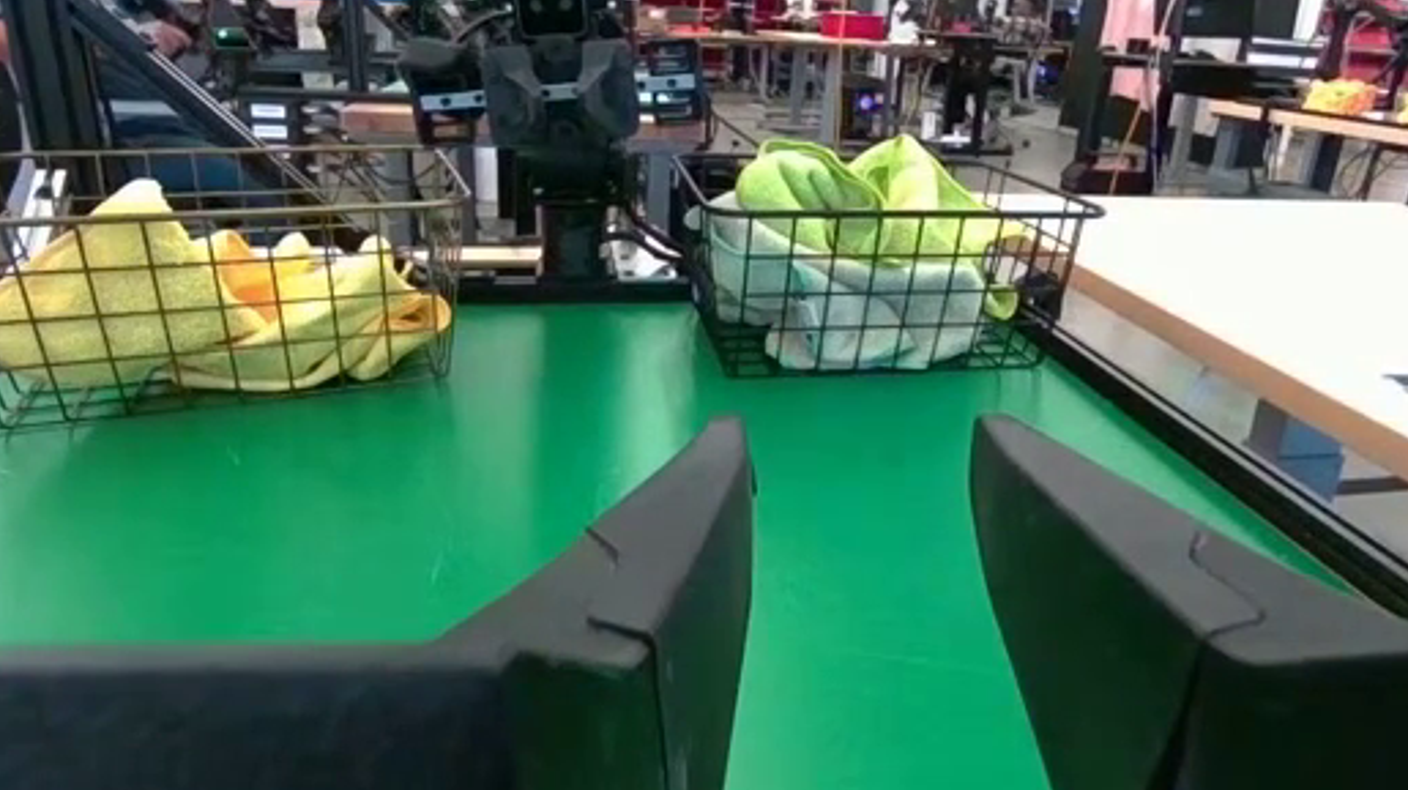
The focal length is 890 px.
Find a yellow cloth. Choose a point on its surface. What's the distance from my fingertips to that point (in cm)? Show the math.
Where the fingertips would meet: pixel (854, 471), depth ≈ 10.9 cm
Yellow cloth: pixel (113, 304), depth ≈ 47.3 cm
Ahead = object depth − fingertip depth = 47.3 − 10.9 = 36.4 cm
Right of the fingertips ≈ -36.5 cm
Down from the fingertips ≈ -2.7 cm
Total distance = √(ahead² + right² + down²) = √(36.4² + (-36.5)² + (-2.7)²) = 51.6 cm
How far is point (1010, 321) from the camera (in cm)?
69.9
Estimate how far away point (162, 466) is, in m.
0.457
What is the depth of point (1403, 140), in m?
3.027
